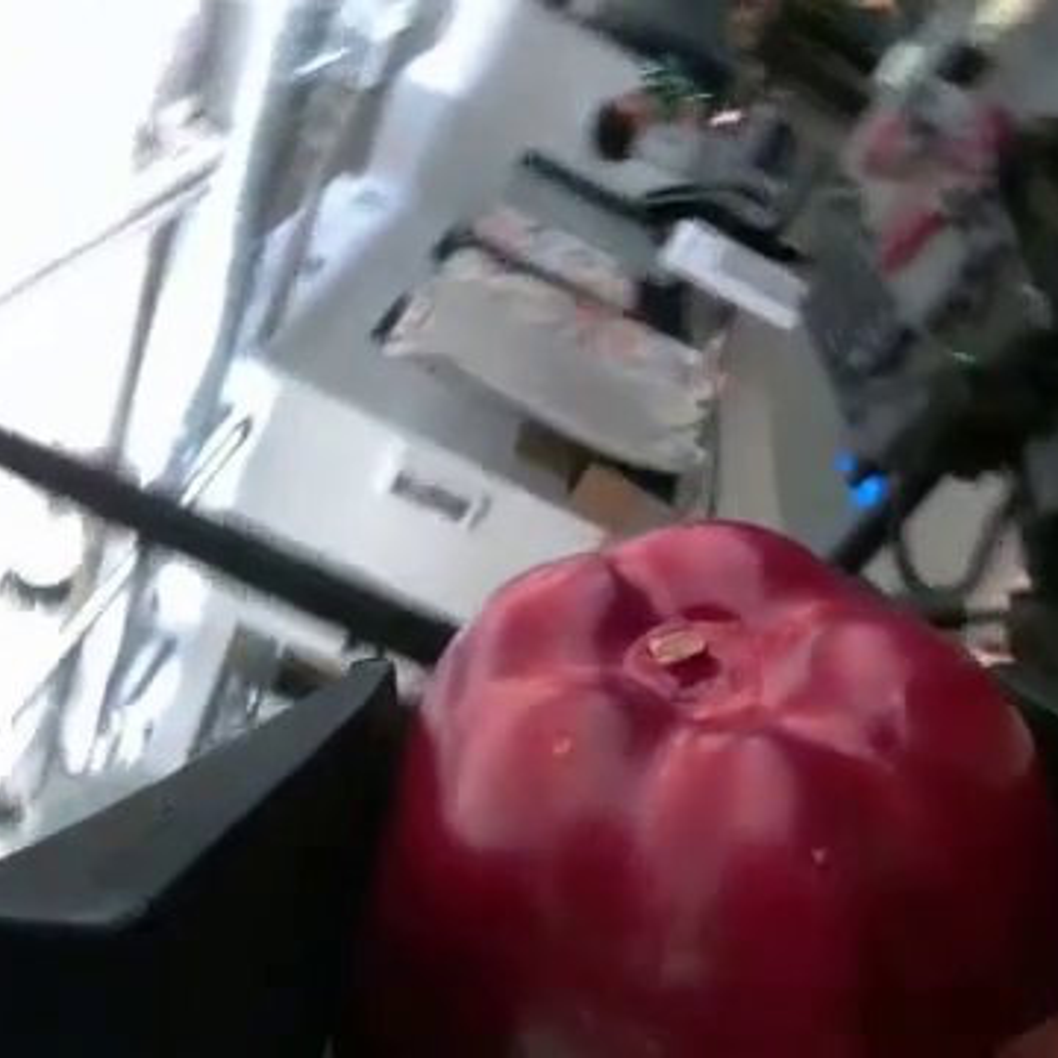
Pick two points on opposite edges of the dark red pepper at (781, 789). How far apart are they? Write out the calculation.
Real size ~ 5.9 cm
Edge pixels: (398, 789), (1047, 789)
Size in pixels = 1047 - 398 = 649 px
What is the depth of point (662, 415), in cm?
467.5
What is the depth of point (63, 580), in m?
4.18
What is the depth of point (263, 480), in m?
4.93
